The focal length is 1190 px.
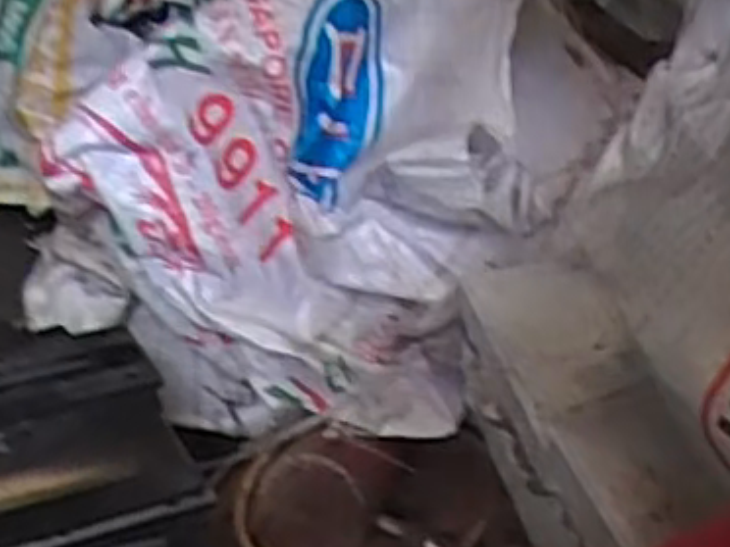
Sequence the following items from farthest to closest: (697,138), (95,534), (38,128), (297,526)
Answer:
(38,128)
(297,526)
(95,534)
(697,138)

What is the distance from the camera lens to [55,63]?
1.68 metres

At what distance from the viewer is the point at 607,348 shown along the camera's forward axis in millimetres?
920

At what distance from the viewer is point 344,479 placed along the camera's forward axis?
3.444 feet

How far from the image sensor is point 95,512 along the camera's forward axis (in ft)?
2.96

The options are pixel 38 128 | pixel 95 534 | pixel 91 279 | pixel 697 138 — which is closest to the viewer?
pixel 697 138

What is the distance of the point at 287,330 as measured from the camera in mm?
1135

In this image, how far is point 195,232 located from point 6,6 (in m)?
0.84

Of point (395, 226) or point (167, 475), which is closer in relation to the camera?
point (167, 475)

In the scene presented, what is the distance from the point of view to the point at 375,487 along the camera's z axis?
3.497 feet

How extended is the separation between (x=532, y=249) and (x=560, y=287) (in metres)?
0.09

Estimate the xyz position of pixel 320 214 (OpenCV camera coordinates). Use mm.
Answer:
(-40, -53, 1077)

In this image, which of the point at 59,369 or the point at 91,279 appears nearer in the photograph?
the point at 59,369

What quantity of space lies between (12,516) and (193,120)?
380mm

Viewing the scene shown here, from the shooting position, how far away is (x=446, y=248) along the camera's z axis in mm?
1096

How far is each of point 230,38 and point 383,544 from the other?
469 mm

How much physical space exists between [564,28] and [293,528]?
594 millimetres

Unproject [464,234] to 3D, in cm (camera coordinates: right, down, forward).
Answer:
(9.1, -3.6, 108.3)

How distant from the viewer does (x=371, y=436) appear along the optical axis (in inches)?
43.95

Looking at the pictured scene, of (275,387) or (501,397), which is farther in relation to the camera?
(275,387)

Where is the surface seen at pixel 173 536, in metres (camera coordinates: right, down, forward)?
(-0.147, 0.203, 0.914)

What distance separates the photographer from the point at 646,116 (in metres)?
0.75

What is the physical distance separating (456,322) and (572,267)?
0.409 feet
